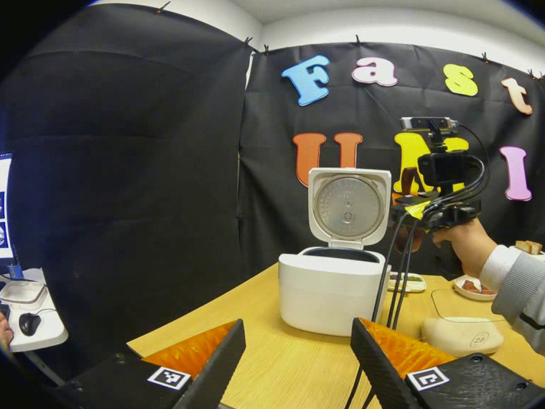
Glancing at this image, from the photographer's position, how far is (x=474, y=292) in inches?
16.57

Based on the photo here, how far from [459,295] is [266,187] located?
0.903 metres

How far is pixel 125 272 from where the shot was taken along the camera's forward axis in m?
0.656

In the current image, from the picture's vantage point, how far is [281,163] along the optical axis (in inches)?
39.93

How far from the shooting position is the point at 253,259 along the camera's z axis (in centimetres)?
107.9

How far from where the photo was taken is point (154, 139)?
731mm

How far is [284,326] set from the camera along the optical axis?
428 mm

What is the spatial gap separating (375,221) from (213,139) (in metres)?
0.746

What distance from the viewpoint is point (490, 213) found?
62.9 cm

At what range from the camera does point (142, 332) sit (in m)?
0.662

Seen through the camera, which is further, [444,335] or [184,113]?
[184,113]

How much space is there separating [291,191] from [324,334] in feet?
2.344

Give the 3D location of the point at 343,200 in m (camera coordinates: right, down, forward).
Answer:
(0.190, -0.013, 0.595)

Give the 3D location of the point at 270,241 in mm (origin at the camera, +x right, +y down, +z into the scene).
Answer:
(-12, 191, 1048)

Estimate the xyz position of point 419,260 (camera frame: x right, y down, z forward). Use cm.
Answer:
(60.2, 25.5, 77.7)

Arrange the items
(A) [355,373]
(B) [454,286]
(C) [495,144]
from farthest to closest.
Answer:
(C) [495,144], (B) [454,286], (A) [355,373]

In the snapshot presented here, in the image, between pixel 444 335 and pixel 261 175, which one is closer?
pixel 444 335

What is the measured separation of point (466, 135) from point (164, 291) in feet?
4.741

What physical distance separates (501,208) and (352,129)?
0.781 m

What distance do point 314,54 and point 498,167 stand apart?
1086 mm

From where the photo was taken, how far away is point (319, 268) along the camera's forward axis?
1.194 ft

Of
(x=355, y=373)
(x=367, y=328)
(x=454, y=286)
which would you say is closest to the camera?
(x=367, y=328)

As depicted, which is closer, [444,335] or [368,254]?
[444,335]
